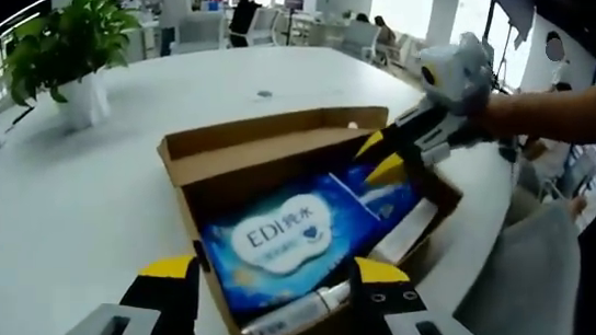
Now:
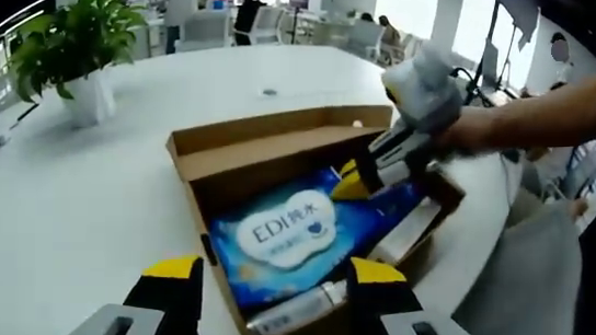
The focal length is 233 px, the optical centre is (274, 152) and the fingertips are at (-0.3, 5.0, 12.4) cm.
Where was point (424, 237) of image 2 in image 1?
[422, 239]
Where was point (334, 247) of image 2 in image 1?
[330, 252]
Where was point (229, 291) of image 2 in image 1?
[222, 298]
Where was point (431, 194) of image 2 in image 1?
[428, 195]
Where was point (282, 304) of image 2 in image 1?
[278, 310]
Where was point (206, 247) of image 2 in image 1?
[199, 253]
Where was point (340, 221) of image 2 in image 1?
[335, 225]
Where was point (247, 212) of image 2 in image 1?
[241, 217]
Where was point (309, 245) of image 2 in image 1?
[304, 250]
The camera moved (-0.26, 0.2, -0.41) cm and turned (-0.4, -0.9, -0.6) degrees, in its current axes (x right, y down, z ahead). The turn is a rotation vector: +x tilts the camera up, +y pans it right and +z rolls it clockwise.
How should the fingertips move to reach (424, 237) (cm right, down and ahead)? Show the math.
Same point in image 1: (422, 239)
Lens distortion: too large to triangulate
Estimated depth ≈ 20.8 cm
Right of the camera ≈ 16.7 cm
Down from the camera ≈ 9.4 cm
From the fingertips = (right, down, depth) − fingertips = (16.7, 9.4, 20.8) − (-0.3, 5.0, 12.4) = (17.0, 4.4, 8.4) cm
Would closing now pinch that exact spot? no
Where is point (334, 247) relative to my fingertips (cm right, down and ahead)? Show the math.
Same point in image 1: (330, 252)
Lens distortion: small
With the camera's turn undone = (330, 252) rotated by (0.4, 0.9, 0.6) degrees = (333, 251)
Parallax in y = 251 − 247 = 4 px, too small to triangulate
Estimated depth ≈ 21.7 cm
Right of the camera ≈ 6.1 cm
Down from the camera ≈ 9.7 cm
From the fingertips = (right, down, depth) − fingertips = (6.1, 9.7, 21.7) − (-0.3, 5.0, 12.4) = (6.4, 4.7, 9.3) cm
Would closing now pinch that exact spot? no
